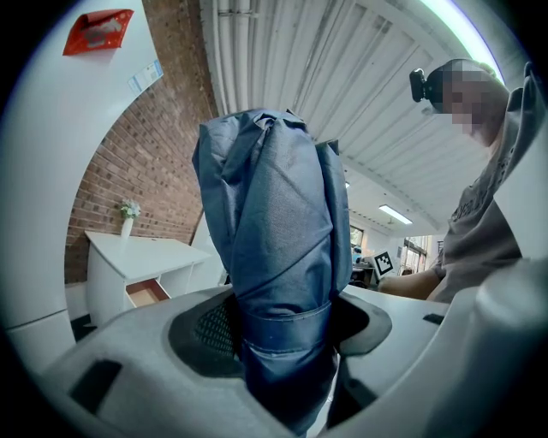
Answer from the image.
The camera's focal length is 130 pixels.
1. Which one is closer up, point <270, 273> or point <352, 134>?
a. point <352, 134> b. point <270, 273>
b. point <270, 273>
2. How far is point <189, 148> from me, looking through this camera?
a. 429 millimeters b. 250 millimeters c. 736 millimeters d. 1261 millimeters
d. 1261 millimeters
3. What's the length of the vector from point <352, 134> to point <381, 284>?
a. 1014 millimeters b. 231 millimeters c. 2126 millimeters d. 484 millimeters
c. 2126 millimeters
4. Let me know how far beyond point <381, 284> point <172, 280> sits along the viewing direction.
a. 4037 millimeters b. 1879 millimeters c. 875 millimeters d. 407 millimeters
c. 875 millimeters
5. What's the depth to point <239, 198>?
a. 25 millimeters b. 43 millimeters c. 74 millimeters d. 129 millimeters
c. 74 millimeters
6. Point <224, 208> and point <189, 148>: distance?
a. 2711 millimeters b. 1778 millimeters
b. 1778 millimeters
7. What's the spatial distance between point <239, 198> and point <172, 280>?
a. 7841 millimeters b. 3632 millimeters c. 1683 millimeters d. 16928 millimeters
c. 1683 millimeters
